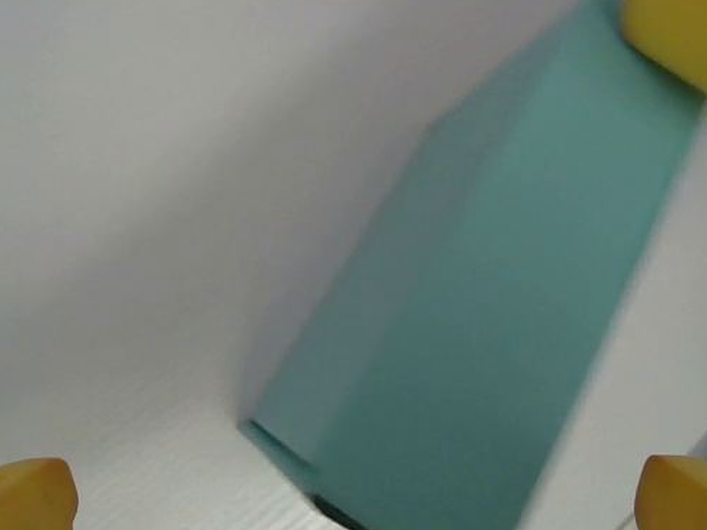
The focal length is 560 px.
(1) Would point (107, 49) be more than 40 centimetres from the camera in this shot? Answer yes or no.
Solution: No.
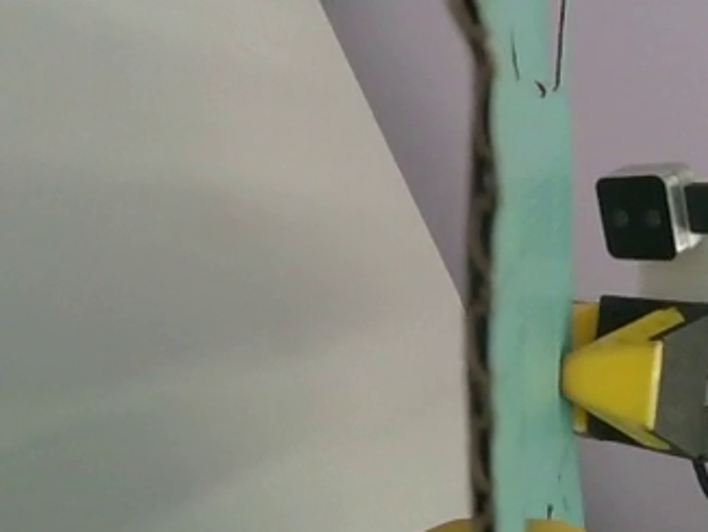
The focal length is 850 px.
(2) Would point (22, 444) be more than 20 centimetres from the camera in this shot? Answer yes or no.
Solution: Yes.
